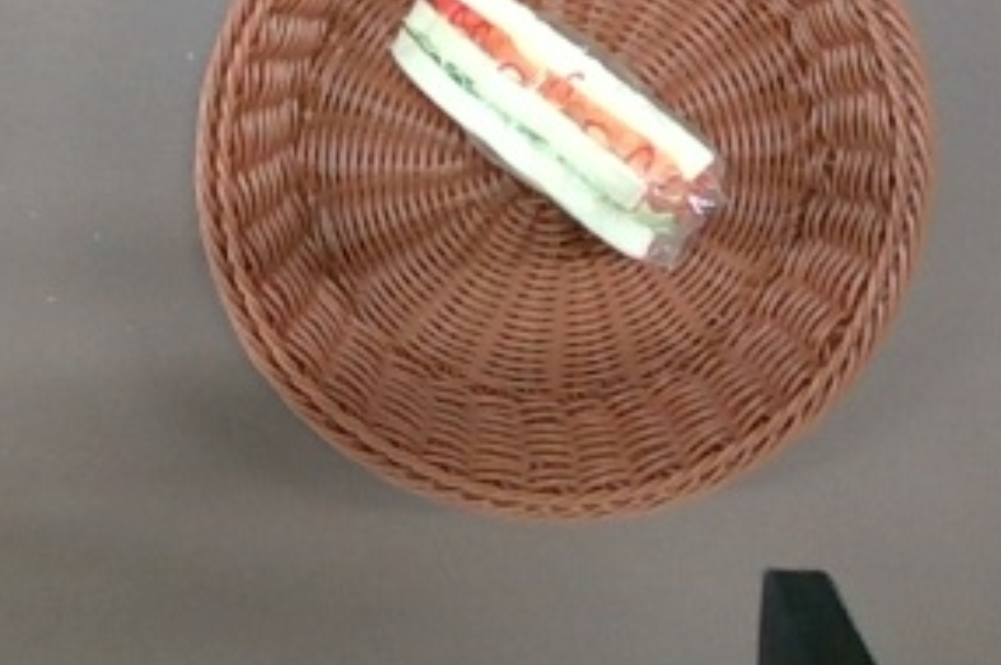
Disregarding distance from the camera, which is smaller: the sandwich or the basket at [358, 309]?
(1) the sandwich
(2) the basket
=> 1
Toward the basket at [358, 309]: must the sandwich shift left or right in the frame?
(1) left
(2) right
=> 1
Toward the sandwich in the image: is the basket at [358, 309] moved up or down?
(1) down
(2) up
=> 2
